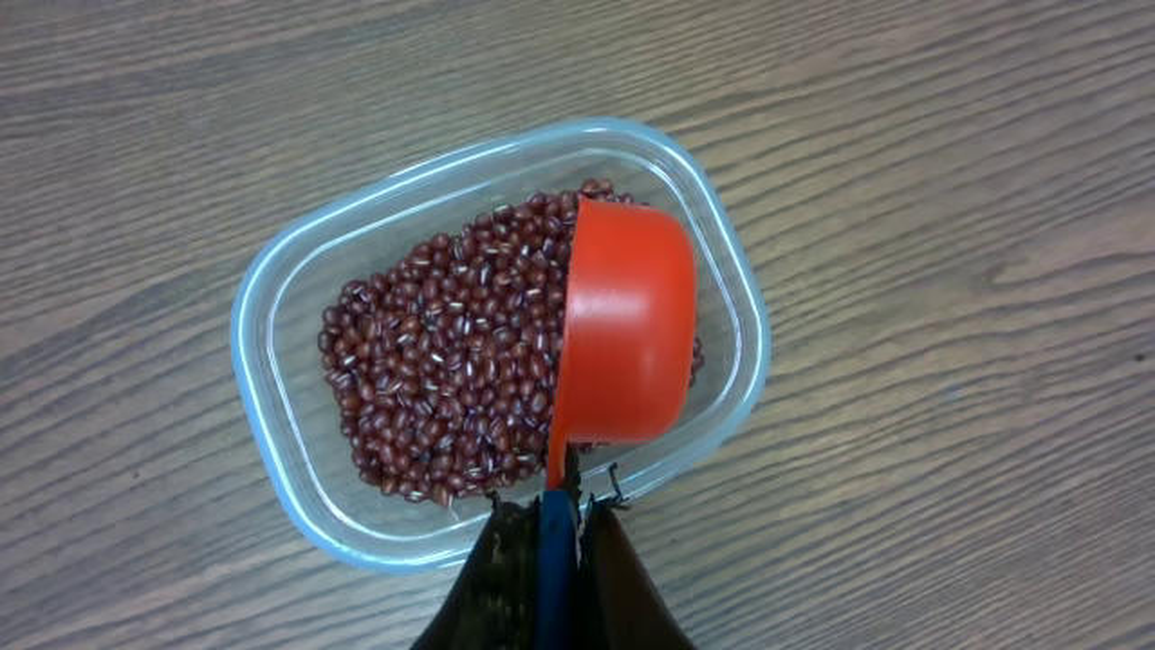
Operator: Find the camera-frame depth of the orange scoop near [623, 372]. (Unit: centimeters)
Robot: Its depth is about 12.3 centimeters.
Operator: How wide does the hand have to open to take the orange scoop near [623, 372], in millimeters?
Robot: Maybe 27 millimeters.
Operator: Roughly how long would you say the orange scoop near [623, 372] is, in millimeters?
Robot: I'd say 53 millimeters.
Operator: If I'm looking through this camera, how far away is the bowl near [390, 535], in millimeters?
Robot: Roughly 174 millimeters.
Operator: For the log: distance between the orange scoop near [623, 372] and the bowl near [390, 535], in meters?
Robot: 0.098 meters or so.
